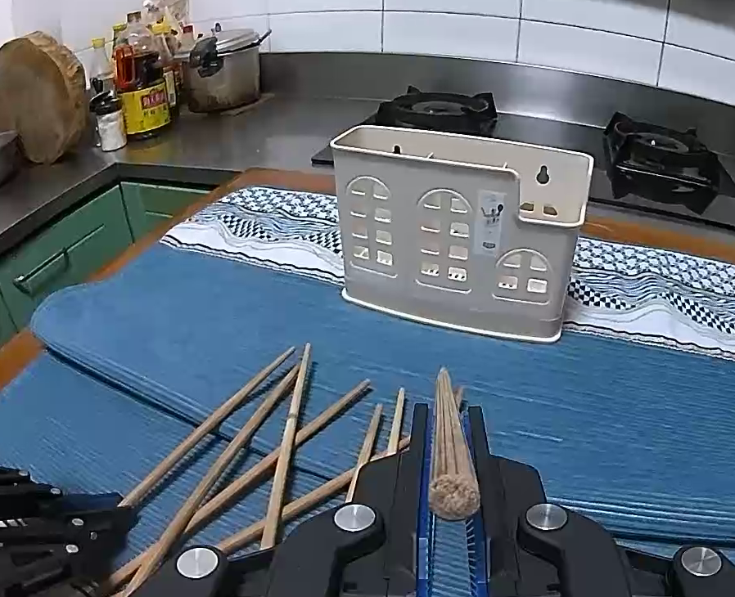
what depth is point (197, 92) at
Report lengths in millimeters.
Somewhere near 1119 millimeters.
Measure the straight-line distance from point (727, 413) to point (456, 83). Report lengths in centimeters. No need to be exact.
Somewhere around 99 centimeters.
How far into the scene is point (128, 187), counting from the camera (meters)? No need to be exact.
That's 0.95 meters.
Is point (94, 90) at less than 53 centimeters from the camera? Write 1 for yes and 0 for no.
0
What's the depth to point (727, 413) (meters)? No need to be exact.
Looks like 0.30 meters.
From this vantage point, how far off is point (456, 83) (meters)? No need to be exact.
It's 1.09 meters away.
